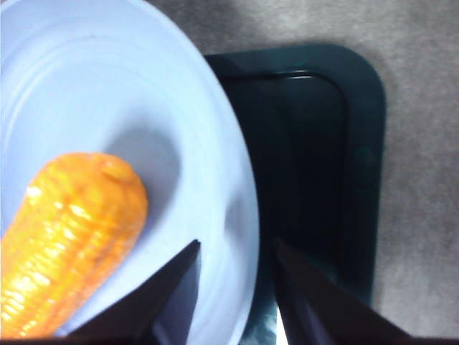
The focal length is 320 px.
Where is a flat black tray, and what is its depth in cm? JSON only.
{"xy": [315, 165], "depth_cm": 12.9}
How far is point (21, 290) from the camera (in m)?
0.13
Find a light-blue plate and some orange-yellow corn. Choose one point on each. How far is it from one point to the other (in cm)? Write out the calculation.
Light-blue plate: pixel (108, 86), depth ≈ 16.6 cm
Orange-yellow corn: pixel (65, 238), depth ≈ 12.6 cm
Offset across the image ≈ 6.9 cm
Depth offset = 16.6 − 12.6 = 4.0 cm
Distance = √(offset across the image² + depth offset²) = √(6.9² + 4.0²) = 8.0 cm
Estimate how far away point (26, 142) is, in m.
0.19
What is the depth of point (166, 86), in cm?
14.6
